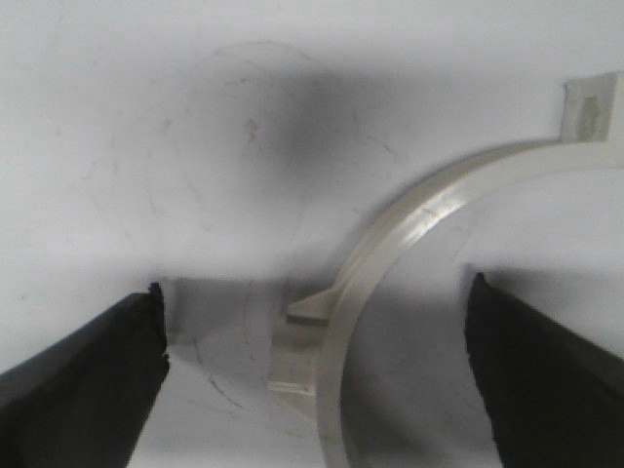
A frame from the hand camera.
Q1. Quick one: the spot at (521, 304) nearer the lens than the spot at (321, 327)?
A1. Yes

Q2. Depth reading at the spot at (573, 29)?
A2. 12.3cm

Q3. How far does the spot at (71, 143) lie from the point of view of this shot?
A3. 12.7cm

Q4. The spot at (117, 442) vs the spot at (26, 107): is the first one nearer the camera?
A4. Yes

Q5. How far off is the spot at (71, 143) from the spot at (573, 29)?
A5. 13.3cm

Q6. how far away is the spot at (343, 259) from the camera in this shot
A6. 13.0cm

Q7. What's the 3D distance the spot at (343, 259) to the spot at (117, 442)?
A7. 6.7cm

